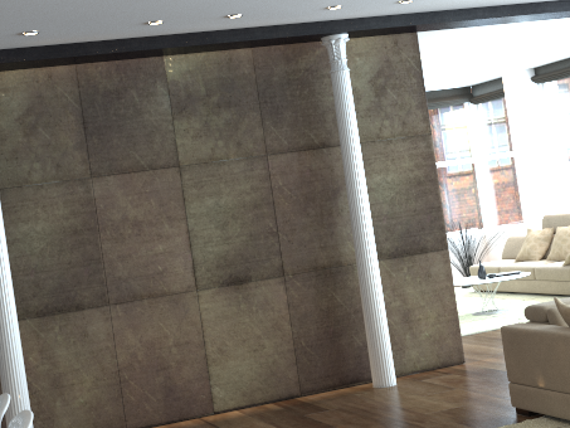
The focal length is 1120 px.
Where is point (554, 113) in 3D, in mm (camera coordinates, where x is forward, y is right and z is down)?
(16110, 3846, -1435)

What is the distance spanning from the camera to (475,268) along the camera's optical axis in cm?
1514

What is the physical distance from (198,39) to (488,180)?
10.2 m

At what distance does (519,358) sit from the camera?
7.33m

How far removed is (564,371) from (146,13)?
11.6 feet

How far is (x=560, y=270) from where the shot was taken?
13307mm

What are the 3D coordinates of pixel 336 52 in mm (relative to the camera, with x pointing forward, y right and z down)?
(9122, 420, -1324)

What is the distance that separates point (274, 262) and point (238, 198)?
609 mm

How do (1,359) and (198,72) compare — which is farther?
(198,72)

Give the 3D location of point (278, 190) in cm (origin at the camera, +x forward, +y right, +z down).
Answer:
(920, -5, -19)

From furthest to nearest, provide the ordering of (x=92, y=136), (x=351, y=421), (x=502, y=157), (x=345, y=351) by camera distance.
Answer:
(x=502, y=157), (x=345, y=351), (x=92, y=136), (x=351, y=421)

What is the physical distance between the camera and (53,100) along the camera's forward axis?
8574 mm

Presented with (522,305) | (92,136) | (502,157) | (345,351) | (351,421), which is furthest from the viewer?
(502,157)

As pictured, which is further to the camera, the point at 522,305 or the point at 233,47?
the point at 522,305

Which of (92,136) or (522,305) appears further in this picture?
(522,305)

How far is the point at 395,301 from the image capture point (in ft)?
31.3

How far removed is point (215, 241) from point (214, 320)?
0.64 metres

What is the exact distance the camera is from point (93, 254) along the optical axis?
8640mm

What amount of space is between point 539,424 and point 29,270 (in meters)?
3.90

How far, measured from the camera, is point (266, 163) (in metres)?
9.17

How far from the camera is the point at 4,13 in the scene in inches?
266

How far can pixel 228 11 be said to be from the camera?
7876 millimetres

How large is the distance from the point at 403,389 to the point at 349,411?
74 cm
